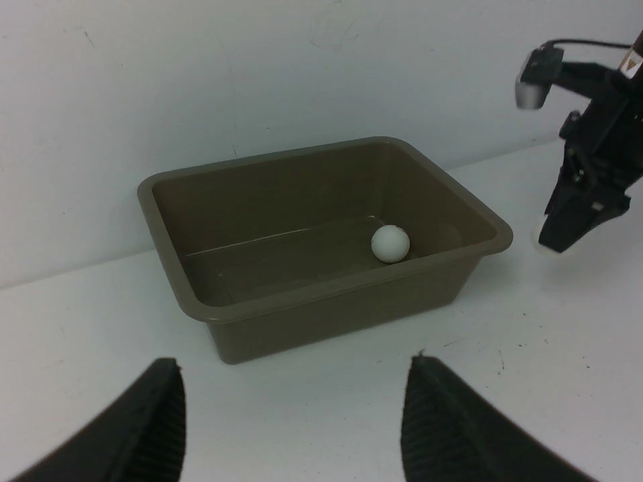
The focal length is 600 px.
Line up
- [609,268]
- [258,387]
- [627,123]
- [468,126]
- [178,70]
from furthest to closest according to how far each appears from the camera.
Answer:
[468,126] > [609,268] > [178,70] > [258,387] > [627,123]

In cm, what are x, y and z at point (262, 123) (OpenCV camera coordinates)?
(-6.4, -12.6, 64.9)

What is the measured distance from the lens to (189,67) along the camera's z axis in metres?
0.572

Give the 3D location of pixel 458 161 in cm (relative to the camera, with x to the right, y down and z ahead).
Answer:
(18.8, -11.0, 84.9)

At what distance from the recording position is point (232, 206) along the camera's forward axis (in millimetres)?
646

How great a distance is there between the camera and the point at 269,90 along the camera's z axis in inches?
24.85

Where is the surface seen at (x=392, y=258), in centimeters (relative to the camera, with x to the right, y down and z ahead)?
(7.4, 1.8, 64.1)

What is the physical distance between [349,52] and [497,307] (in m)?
0.309

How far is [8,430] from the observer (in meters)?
0.454

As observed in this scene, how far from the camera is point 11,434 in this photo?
45.2 centimetres

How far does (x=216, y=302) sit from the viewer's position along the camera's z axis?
58.6 cm

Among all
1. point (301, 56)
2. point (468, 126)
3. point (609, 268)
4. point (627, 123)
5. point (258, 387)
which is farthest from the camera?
point (468, 126)

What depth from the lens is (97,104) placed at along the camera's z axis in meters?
0.544

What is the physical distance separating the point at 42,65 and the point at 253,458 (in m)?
0.367

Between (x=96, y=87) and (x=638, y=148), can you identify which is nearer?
(x=638, y=148)

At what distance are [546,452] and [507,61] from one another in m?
0.780

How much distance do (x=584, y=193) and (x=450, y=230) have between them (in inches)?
6.18

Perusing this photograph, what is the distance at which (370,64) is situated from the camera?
68.1 cm

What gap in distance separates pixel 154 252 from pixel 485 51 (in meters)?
0.468

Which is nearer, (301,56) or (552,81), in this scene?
(552,81)

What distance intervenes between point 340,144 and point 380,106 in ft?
0.264

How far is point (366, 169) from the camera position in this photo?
70.0cm
